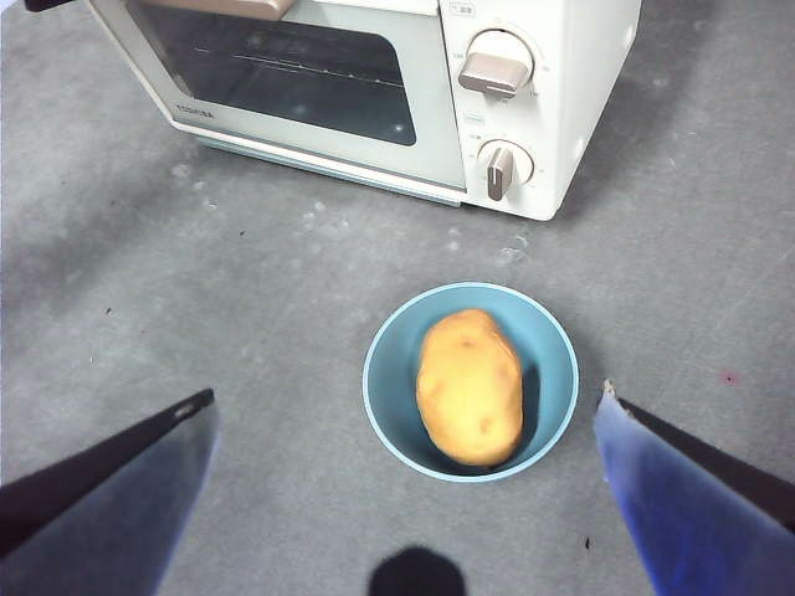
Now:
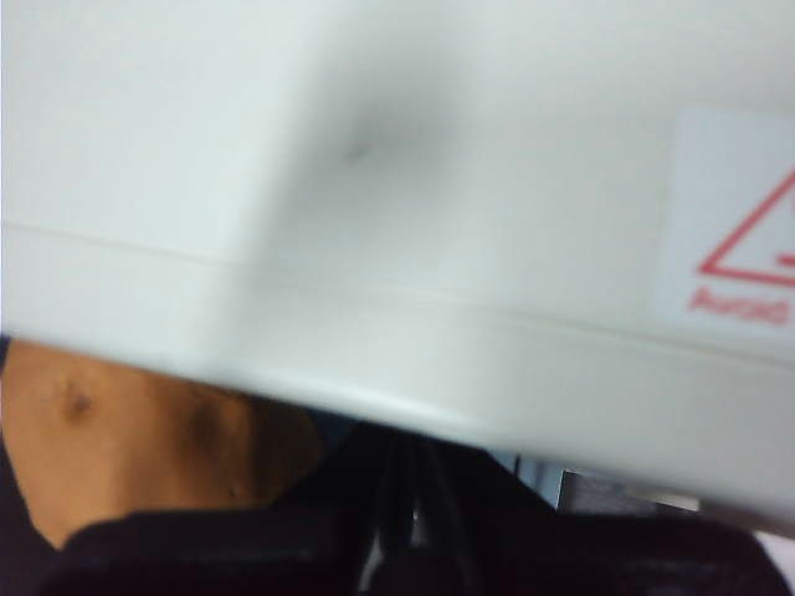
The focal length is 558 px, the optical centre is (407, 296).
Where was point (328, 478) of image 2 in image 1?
on the gripper
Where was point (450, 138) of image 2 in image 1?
out of view
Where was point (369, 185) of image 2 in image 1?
out of view
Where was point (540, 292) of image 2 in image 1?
out of view
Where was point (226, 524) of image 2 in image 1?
on the gripper
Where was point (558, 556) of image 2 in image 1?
on the gripper
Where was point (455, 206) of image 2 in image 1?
out of view
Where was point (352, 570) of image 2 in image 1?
on the gripper
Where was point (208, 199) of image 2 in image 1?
out of view
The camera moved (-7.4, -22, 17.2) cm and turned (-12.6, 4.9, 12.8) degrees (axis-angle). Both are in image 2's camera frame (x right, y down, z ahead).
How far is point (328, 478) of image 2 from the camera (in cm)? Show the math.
Match in image 1: it moves with the camera, so can't triangulate
Estimated depth ≈ 8.9 cm
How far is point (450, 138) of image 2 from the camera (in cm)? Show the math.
Match in image 1: out of view, so can't triangulate
Estimated depth ≈ 5.8 cm
